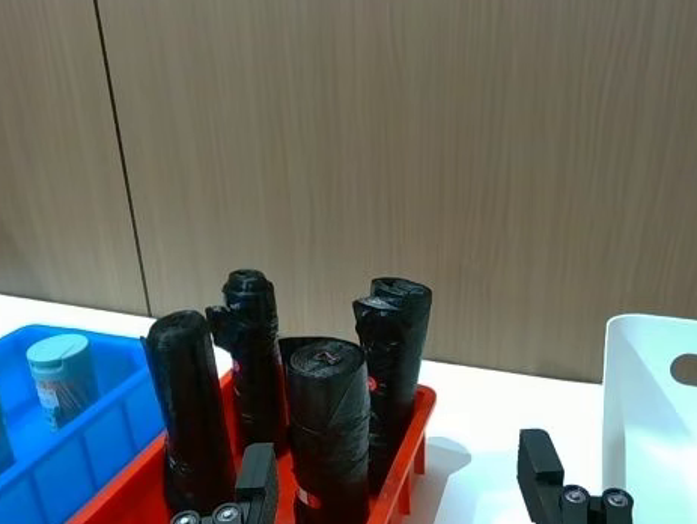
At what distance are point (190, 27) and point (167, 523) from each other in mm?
472

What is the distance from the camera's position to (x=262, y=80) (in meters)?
0.614

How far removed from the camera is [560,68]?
1.662ft

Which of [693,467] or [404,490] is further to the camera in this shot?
[693,467]

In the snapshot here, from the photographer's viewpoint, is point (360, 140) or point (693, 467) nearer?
point (693, 467)

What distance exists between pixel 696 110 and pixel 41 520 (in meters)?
0.595

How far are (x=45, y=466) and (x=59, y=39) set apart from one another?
48.6 cm

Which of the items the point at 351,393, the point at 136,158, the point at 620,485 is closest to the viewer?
the point at 351,393

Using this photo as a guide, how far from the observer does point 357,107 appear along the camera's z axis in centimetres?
58.7

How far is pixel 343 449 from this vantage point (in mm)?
340

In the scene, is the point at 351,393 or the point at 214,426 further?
the point at 214,426

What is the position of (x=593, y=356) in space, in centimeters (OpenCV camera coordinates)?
(24.9, 9.6, 58.6)

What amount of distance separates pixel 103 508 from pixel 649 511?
38.6 cm

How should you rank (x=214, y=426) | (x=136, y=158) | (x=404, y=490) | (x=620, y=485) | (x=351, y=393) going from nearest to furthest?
(x=351, y=393) < (x=214, y=426) < (x=404, y=490) < (x=620, y=485) < (x=136, y=158)

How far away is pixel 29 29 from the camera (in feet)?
2.276

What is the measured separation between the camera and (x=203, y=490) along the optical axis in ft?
1.315

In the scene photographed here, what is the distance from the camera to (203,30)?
61.9 centimetres

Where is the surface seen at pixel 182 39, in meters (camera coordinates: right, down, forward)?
(-0.172, -0.232, 0.631)

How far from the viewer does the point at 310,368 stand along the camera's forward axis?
331 millimetres

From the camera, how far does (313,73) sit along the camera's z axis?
1.938 ft

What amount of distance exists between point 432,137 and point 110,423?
378 mm

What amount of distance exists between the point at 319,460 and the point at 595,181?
0.359 m

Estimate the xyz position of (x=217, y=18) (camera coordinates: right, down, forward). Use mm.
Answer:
(-132, -246, 609)
